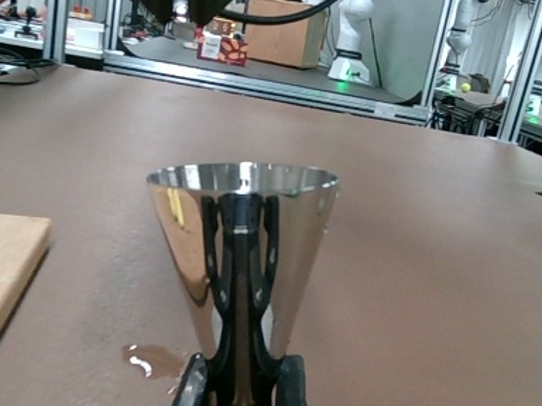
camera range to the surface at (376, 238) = 522 mm
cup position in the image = (243, 247)
